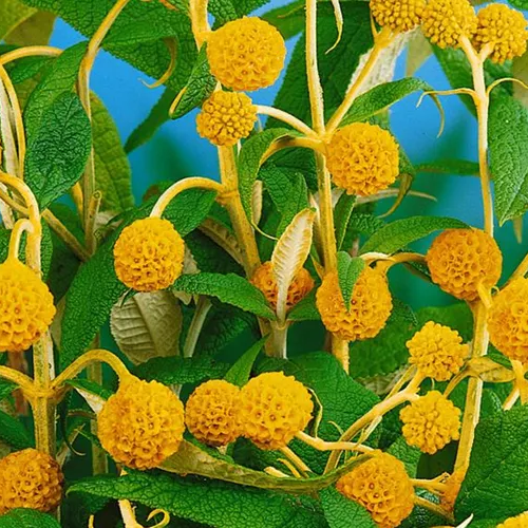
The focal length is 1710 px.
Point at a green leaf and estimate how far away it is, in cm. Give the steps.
Location: (57, 149)
Edges: (41, 208), (73, 93)
Span in pixels = √((73 − 41)² + (208 − 93)²) = 119 px
Real span ≈ 2.9 cm
Distance = focal length × real span / span in pixels = 1710 × 2.9 / 119 = 41.7 cm
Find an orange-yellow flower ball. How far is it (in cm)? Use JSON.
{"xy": [7, 306], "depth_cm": 35.4}
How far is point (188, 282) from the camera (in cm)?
42.1
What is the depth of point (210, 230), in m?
0.465
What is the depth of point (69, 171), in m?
0.407
